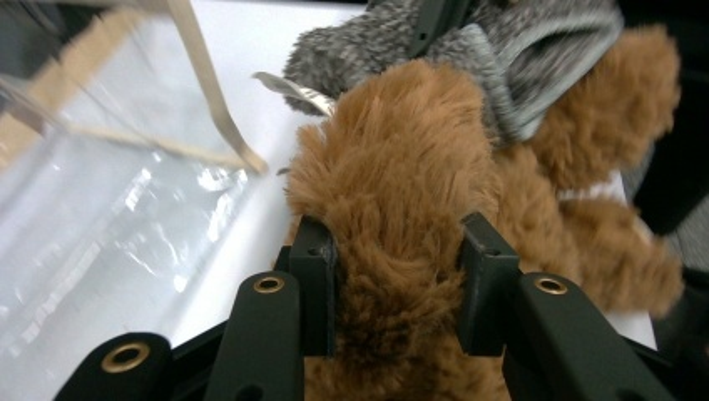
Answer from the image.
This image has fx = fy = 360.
Quick sanity check: the point at (594, 147) more than 420 mm out from the camera? Return a boolean. False
distance camera the point at (373, 196)
Reply in plain English. Its depth is about 87 mm.
Depth of the point at (489, 279) from the viewer? Reply in plain English. About 74 mm.
Which sits further from the lens, the point at (142, 238) or the point at (271, 283)? Reply in plain English. The farther one is the point at (142, 238).
How far does the point at (246, 112) lie from the point of view of this shot? Reply in plain English. The point at (246, 112) sits about 331 mm away.
Quick one: depth of the point at (415, 368)? Reply in plain English. I'd estimate 90 mm.
How far apart, point to point, are the point at (142, 238) and the point at (246, 112)? Reply in plain English. The distance is about 138 mm.
Please give distance of the point at (373, 196) from the point at (489, 279). Reply in plain English. 31 mm or so.
